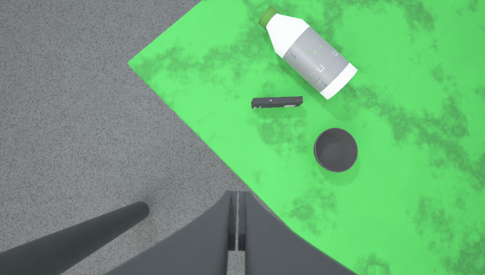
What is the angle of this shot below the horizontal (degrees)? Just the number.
80

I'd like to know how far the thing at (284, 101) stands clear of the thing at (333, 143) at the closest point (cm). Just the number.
4.9

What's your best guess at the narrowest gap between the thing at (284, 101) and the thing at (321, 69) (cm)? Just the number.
2.3

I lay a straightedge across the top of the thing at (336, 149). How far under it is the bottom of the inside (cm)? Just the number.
2.3

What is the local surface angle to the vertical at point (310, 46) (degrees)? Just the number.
78

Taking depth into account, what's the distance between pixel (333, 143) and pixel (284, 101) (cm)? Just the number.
9.8

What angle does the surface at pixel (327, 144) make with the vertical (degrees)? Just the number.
90

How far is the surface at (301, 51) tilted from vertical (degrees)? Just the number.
51

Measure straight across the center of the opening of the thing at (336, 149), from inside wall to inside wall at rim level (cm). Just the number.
6.0

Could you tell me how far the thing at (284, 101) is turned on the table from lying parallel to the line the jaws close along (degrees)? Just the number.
5

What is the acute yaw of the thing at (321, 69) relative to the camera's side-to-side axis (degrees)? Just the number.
43

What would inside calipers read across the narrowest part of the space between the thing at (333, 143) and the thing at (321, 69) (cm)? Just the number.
4.2

